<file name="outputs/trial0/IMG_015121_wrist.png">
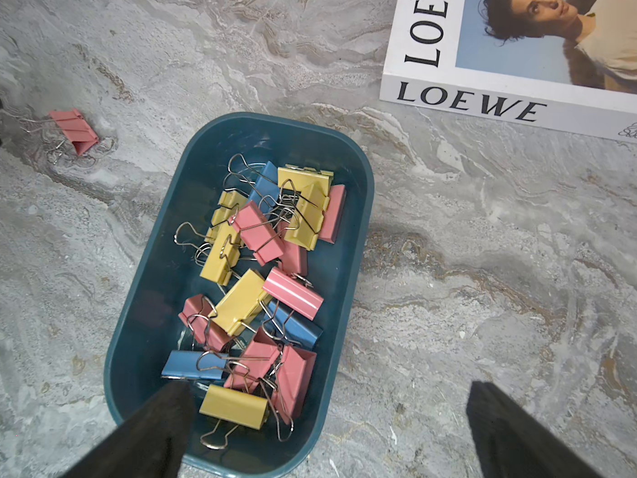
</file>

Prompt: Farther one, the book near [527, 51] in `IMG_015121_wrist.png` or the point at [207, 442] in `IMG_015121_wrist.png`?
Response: book near [527, 51] in `IMG_015121_wrist.png`

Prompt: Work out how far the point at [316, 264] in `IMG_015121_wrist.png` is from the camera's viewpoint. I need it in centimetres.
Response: 29.5

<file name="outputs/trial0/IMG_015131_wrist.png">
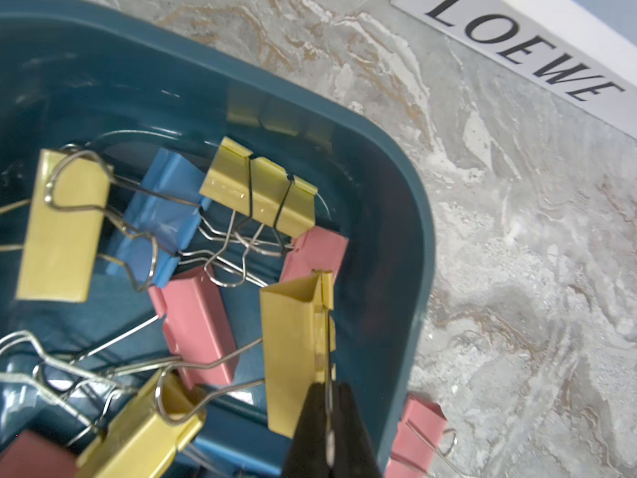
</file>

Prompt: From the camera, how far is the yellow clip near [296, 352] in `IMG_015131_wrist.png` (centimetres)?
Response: 10.0

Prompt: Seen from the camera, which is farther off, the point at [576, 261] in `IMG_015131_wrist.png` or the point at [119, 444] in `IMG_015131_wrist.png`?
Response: point at [576, 261] in `IMG_015131_wrist.png`

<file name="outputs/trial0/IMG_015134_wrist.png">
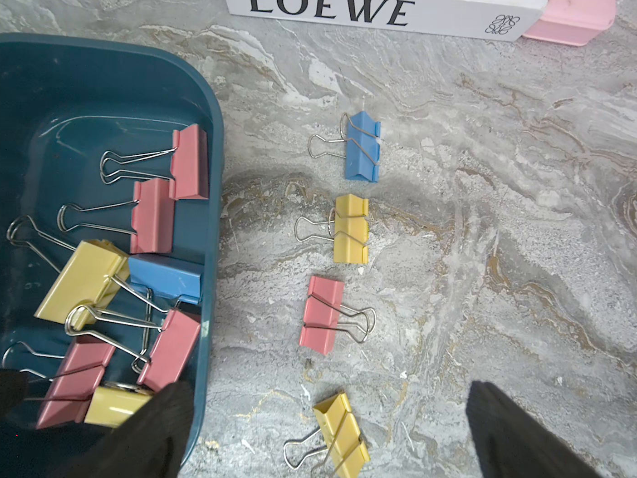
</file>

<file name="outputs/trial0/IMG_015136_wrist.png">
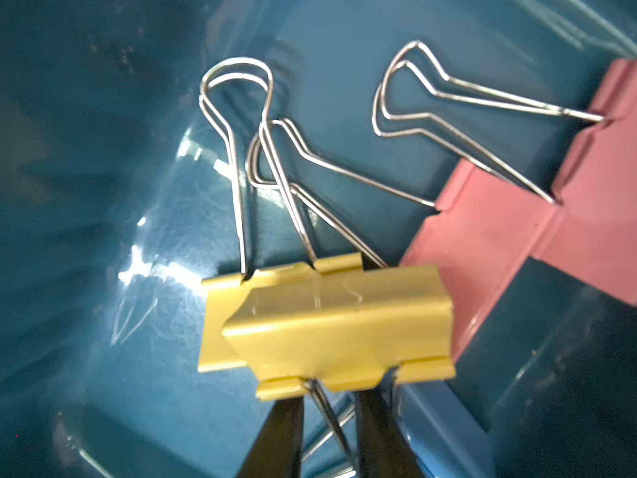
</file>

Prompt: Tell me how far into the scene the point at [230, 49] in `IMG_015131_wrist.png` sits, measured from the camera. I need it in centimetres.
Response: 14.6

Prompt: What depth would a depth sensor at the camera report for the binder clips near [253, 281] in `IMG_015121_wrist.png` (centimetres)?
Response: 27.1

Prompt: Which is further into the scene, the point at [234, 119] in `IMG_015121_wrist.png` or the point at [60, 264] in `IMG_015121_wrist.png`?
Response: point at [60, 264] in `IMG_015121_wrist.png`

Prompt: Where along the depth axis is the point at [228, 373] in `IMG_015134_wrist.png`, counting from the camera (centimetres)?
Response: 24.2

